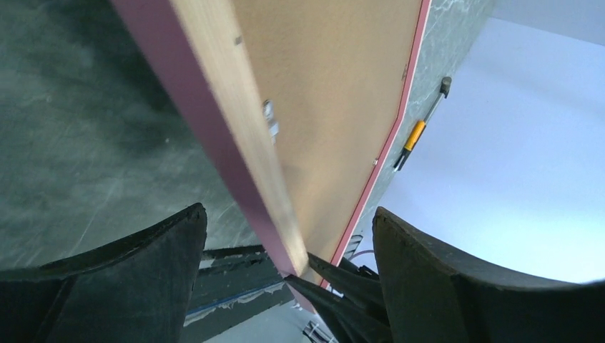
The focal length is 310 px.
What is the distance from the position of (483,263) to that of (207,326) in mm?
323

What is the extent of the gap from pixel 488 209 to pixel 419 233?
0.798m

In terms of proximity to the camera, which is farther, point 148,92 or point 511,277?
point 148,92

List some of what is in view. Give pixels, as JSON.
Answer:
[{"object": "backing", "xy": [336, 78]}]

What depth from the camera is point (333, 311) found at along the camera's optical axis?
22.2 cm

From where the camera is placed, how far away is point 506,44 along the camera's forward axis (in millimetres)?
823

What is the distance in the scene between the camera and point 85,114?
134mm

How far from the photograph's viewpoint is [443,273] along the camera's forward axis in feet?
0.241

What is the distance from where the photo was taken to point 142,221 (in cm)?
19.2

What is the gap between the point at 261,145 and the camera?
4.87 inches

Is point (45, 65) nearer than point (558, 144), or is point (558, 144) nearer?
point (45, 65)

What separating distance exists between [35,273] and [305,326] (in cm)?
88.9

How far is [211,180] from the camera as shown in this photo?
225mm

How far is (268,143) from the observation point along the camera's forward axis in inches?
5.03

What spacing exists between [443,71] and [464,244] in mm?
433

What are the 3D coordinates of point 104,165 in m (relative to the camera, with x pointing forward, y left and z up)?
(0.153, 0.099, 0.003)

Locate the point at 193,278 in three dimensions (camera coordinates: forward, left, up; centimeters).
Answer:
(12.9, 4.6, -4.5)

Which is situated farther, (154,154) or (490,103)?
(490,103)
